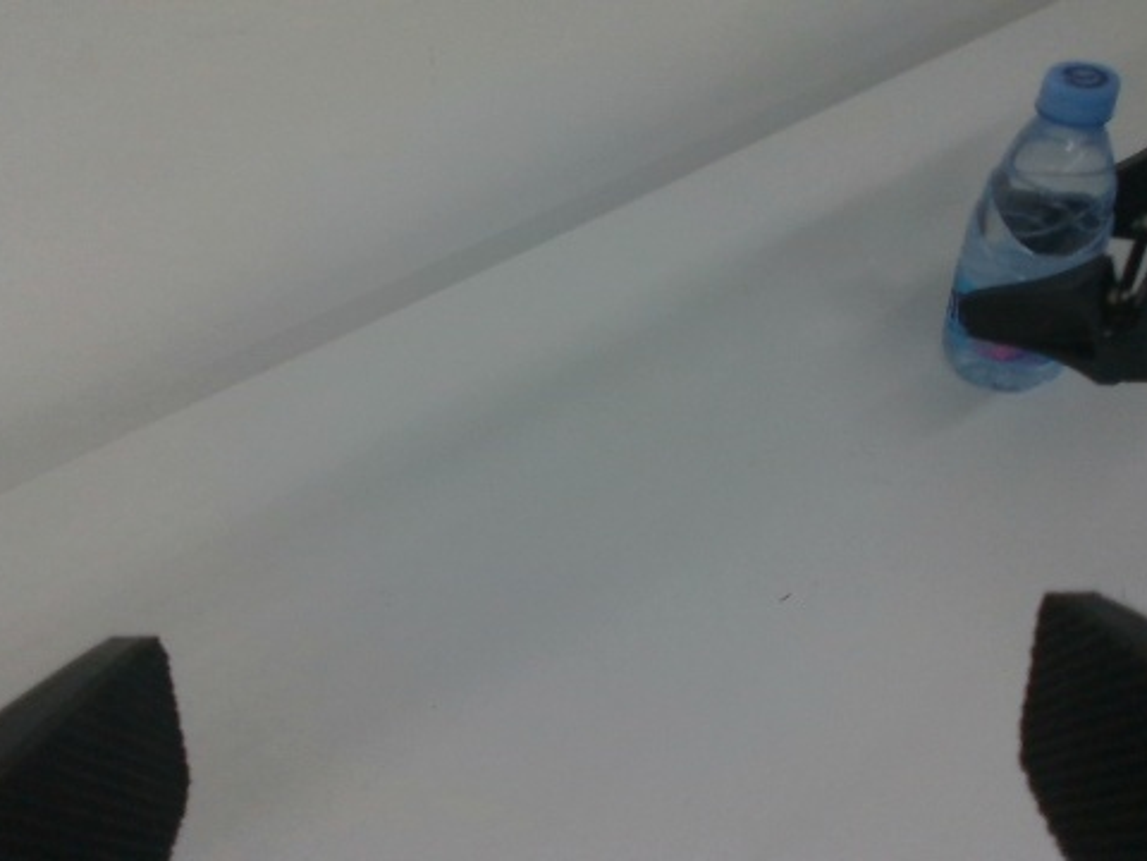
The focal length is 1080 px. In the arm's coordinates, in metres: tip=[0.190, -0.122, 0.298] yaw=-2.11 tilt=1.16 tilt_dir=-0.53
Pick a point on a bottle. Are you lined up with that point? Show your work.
Bottle: pixel (1035, 218)
Where the gripper would land if lowered vertically: below the picture
Offset right in the picture ≈ 0.207 m
Offset up in the picture ≈ 0.344 m
Picture right, in the arm's axes = (cos(yaw), sin(yaw)) = (cos(-2.11), sin(-2.11)) = (-0.513, -0.858)
Picture up, in the arm's axes = (-sin(yaw), cos(yaw)) = (0.858, -0.513)
Move = offset right × picture right + offset up × picture up = 0.207 × (-0.513, -0.858) + 0.344 × (0.858, -0.513) = (0.189, -0.354) m
New position = tip + move = (0.190, -0.122) + (0.189, -0.354) = (0.379, -0.476) m
Distance to move = √(0.189² + (-0.354)²) = 0.401 m
Lined up (within 0.02 m)? 0.401 ≥ 0.02, so no
